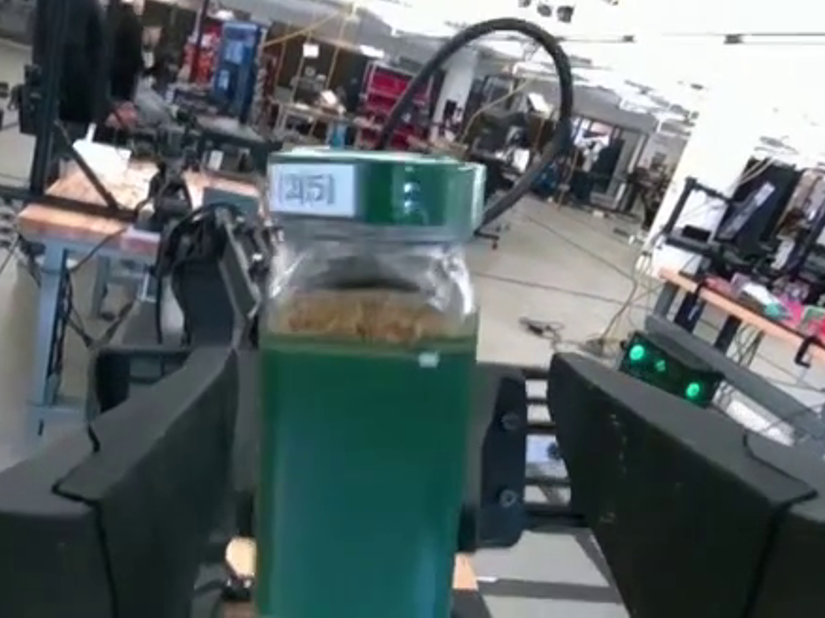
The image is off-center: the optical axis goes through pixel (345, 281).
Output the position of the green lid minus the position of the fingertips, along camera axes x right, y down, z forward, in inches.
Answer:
(-0.2, -1.3, -0.2)
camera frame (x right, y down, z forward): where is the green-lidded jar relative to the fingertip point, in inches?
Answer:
(-0.2, -0.5, -0.2)
